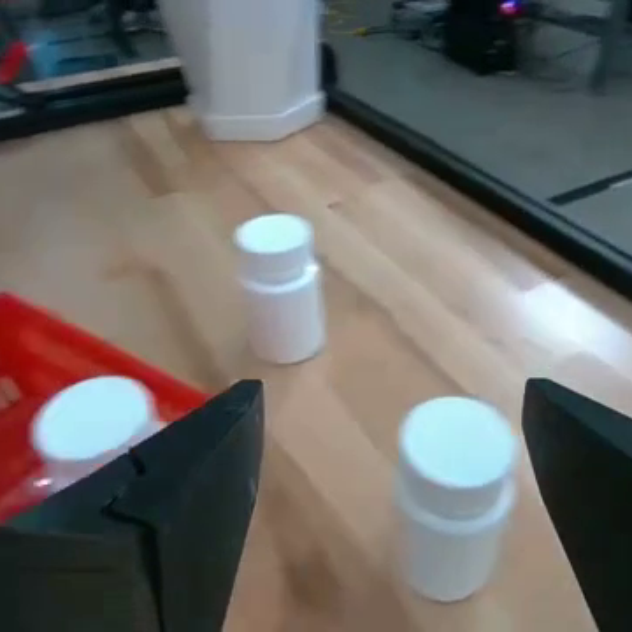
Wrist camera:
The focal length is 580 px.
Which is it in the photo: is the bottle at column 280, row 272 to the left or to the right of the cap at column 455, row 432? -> left
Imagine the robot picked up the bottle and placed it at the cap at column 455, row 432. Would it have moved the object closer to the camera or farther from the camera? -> closer
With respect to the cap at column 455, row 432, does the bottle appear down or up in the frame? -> up
